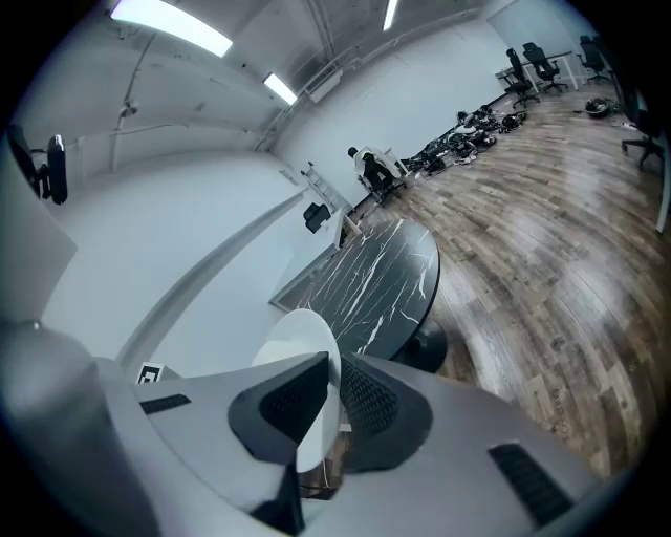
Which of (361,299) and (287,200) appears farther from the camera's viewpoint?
(287,200)

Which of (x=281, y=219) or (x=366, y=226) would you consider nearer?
(x=281, y=219)

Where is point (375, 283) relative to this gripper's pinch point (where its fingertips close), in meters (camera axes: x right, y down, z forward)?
(0.136, -0.013, 0.404)

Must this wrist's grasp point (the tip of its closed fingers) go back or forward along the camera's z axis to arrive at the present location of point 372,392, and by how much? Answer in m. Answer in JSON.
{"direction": "back", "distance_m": 0.038}

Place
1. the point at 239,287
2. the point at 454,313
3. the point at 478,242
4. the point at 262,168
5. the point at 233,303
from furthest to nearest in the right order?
the point at 262,168, the point at 239,287, the point at 233,303, the point at 478,242, the point at 454,313

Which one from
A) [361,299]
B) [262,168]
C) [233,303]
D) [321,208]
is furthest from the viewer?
[262,168]

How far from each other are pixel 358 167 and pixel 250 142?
8.137 feet

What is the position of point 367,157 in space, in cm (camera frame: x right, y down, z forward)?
(50.9, -187.4, 224.8)

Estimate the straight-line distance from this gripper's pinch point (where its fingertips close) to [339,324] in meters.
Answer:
0.43

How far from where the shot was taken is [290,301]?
174.7 centimetres

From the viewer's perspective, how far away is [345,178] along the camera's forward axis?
393.3 centimetres

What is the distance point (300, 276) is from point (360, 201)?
3.69 m

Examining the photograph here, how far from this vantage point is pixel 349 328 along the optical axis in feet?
1.52

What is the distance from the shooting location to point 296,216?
9.602 ft

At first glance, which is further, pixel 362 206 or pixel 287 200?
pixel 362 206

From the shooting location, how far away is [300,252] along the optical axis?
1.89 m

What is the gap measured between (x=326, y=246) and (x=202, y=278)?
1129mm

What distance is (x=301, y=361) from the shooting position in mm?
91

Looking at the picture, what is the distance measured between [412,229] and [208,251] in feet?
5.21

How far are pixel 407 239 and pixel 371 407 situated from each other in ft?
1.80

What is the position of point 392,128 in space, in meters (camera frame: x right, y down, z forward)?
(1.394, -3.562, 3.008)

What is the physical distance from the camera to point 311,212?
251.4cm

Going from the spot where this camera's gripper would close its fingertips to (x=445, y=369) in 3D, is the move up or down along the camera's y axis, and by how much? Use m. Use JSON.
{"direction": "down", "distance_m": 0.494}

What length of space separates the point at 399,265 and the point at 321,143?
451.0 centimetres

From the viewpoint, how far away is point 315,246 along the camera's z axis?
145.6 centimetres

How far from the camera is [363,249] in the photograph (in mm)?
752

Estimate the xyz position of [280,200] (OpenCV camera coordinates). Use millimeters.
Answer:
(-997, -1262, 2591)
